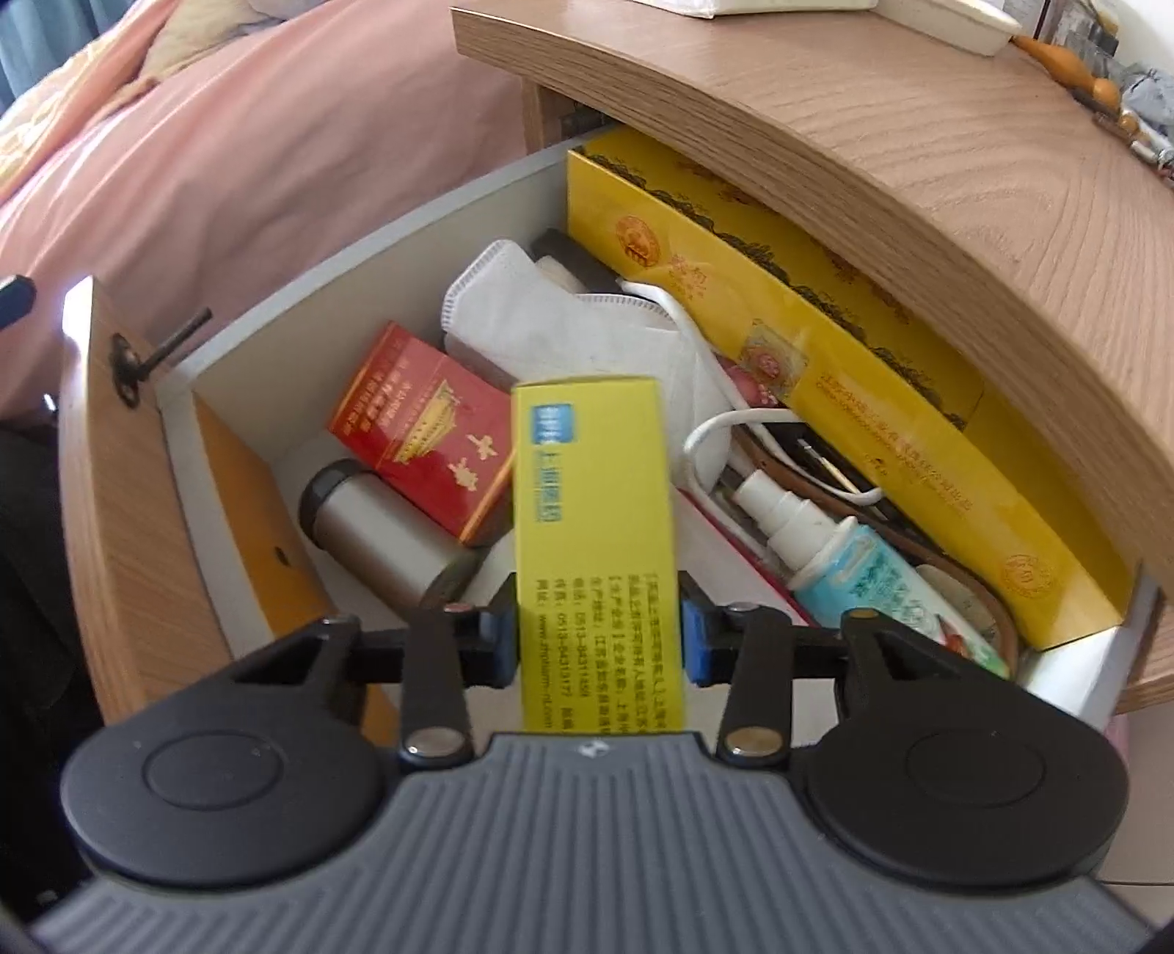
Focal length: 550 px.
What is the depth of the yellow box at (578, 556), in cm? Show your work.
Real span ≈ 3.6 cm
Opposite edges: (515, 560), (675, 552)
Span in pixels = √((675 - 515)² + (560 - 552)²) = 160 px
Depth = focal length × real span / span in pixels = 550 × 3.6 / 160 = 12.4 cm
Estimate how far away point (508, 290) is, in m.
0.189
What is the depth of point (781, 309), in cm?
17.0
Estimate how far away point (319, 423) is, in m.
0.228
